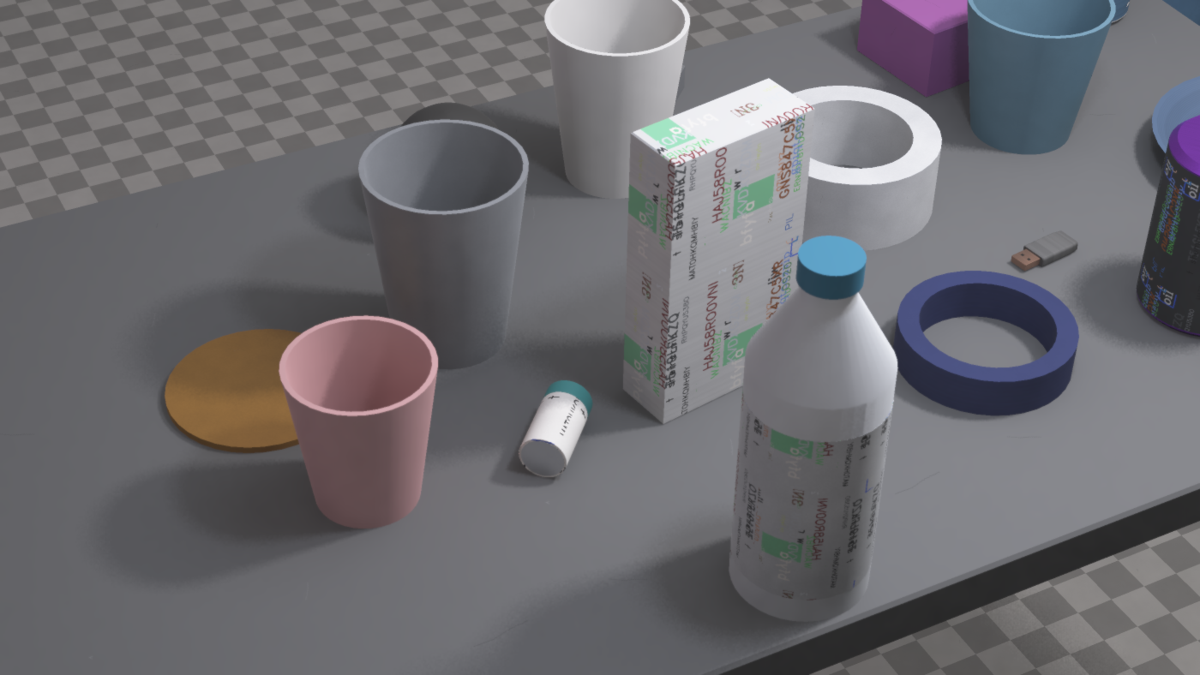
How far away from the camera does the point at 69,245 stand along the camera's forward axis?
4.069 feet

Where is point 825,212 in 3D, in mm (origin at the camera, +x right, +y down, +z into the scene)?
(134, -74, 1235)

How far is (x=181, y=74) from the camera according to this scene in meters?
2.784

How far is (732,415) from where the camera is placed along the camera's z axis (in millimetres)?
1129

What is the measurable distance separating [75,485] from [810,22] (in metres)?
0.641

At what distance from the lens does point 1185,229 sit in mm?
1151

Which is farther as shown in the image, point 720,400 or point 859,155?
point 859,155

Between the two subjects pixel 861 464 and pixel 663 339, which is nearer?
pixel 861 464

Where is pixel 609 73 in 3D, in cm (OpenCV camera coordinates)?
(0.5, -15.5, 121.9)

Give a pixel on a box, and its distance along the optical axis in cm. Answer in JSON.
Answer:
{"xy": [711, 241], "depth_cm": 106.4}

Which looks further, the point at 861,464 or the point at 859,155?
the point at 859,155

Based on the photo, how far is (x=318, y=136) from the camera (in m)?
2.671

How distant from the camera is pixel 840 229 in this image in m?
1.239

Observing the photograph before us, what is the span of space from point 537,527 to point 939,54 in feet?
1.610

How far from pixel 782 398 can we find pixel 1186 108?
21.48 inches

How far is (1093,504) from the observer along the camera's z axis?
3.534 ft

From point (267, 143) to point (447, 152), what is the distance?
1.551 metres

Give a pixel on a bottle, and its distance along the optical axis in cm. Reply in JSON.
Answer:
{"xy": [813, 442], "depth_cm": 93.7}

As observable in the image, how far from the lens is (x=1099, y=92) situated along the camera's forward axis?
1394 mm
